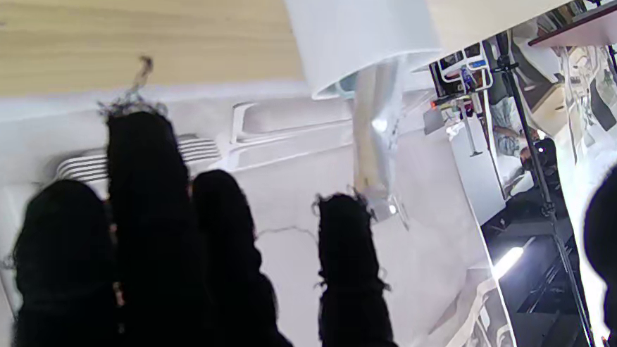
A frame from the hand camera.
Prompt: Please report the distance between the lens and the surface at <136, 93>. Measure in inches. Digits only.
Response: 20.7

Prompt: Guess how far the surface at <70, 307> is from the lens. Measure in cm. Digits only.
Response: 8.4

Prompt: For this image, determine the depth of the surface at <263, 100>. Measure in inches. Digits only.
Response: 27.1

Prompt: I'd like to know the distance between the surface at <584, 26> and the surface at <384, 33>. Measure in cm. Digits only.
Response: 156.4

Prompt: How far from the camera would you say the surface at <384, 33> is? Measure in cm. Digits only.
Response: 25.9

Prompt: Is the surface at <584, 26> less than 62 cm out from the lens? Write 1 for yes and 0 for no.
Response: 0

